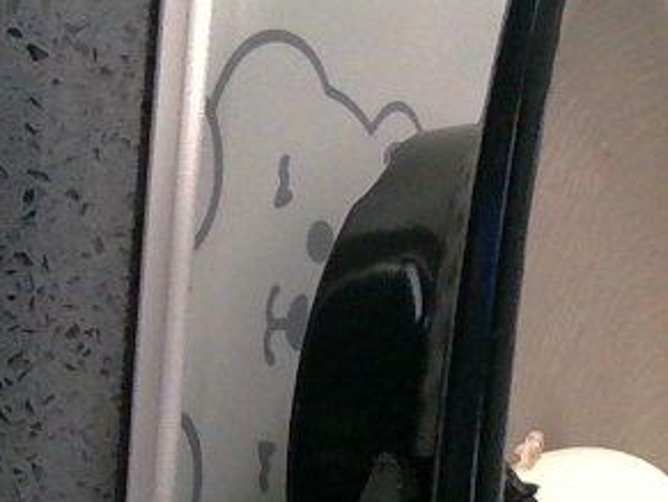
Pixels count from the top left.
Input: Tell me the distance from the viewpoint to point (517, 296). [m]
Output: It's roughly 0.077 m from the lens.
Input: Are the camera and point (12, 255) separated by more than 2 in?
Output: yep
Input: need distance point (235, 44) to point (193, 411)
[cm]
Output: Straight line: 6.2 cm.
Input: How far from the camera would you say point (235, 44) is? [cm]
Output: The depth is 15.6 cm.
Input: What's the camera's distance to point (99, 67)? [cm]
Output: It's roughly 13.4 cm from the lens.
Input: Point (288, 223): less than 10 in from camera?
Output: yep
